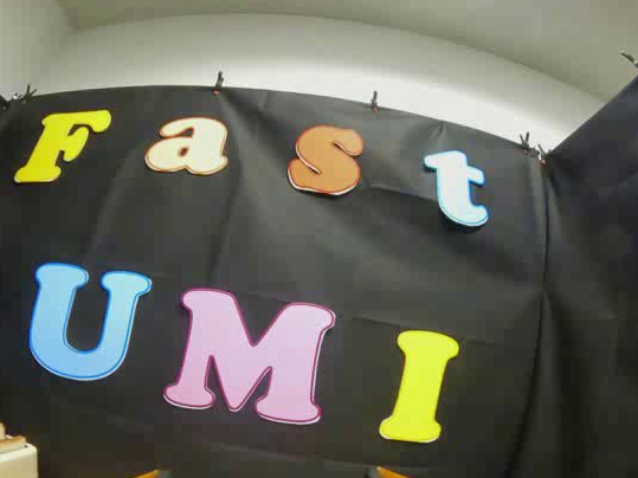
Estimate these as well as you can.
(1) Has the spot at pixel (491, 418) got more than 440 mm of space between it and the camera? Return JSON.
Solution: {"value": true}
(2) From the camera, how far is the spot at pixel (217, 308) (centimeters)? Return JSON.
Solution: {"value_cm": 82.8}
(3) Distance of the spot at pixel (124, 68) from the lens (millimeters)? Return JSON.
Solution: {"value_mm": 1328}
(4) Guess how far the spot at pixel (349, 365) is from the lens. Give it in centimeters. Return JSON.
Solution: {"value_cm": 80.7}
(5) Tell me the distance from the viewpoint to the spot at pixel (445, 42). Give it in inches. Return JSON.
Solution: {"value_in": 64.0}
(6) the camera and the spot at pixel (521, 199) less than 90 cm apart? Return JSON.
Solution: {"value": false}
